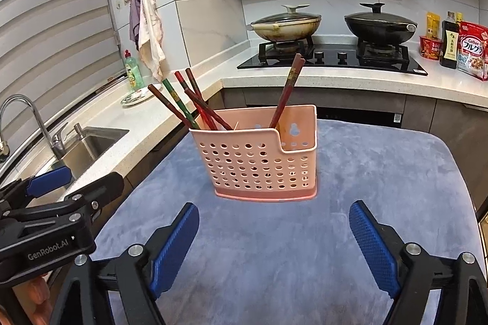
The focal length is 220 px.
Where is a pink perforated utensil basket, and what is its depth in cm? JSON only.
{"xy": [256, 163], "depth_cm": 31.6}
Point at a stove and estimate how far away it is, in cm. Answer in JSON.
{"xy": [363, 55], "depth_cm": 78.6}
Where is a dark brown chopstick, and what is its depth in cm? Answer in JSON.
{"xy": [155, 92], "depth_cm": 25.1}
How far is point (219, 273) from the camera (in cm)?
26.4
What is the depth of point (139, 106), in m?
0.701
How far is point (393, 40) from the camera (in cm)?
67.4
